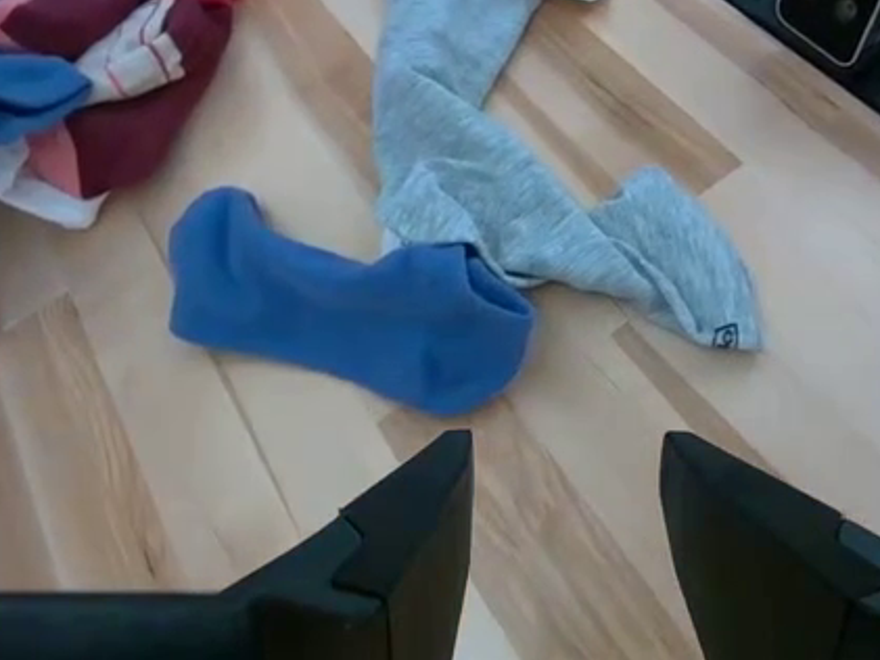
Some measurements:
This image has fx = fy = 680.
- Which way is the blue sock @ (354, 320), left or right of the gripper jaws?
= left
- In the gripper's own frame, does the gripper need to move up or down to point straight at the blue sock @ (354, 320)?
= down
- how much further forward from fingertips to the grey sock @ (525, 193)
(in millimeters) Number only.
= 170
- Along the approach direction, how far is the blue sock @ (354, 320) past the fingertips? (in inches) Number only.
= 5.4
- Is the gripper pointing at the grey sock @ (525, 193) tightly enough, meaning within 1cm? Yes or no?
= no
